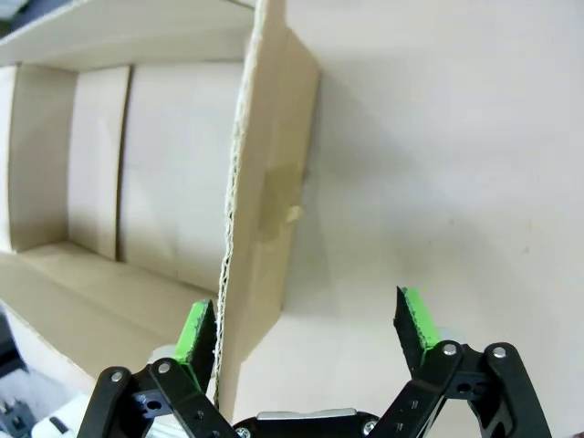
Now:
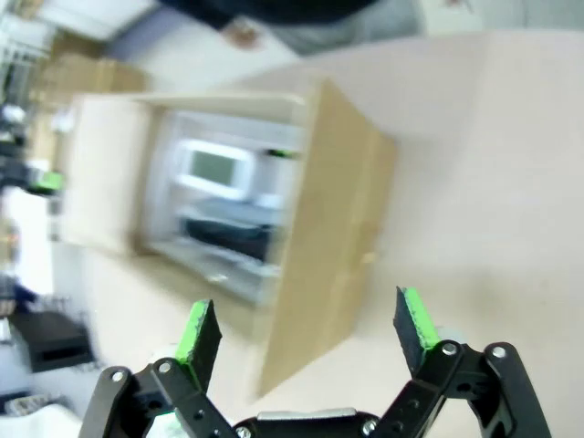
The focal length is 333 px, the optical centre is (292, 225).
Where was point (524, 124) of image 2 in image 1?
[486, 29]
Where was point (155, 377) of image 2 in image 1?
on the gripper
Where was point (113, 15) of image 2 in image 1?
out of view
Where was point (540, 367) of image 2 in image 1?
[529, 326]
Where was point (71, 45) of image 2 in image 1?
out of view
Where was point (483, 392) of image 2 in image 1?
on the gripper
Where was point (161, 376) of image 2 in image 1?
on the gripper
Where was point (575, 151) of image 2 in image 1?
[552, 63]
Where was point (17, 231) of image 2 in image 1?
out of view
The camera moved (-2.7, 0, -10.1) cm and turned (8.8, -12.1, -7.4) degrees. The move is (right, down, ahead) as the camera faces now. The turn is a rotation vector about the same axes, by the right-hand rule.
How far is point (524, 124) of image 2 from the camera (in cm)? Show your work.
In image 1: (486, 29)
Lens distortion: too large to triangulate
Estimated depth ≈ 30.5 cm
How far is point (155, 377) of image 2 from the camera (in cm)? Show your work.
In image 1: it moves with the camera, so can't triangulate
Estimated depth ≈ 9.4 cm
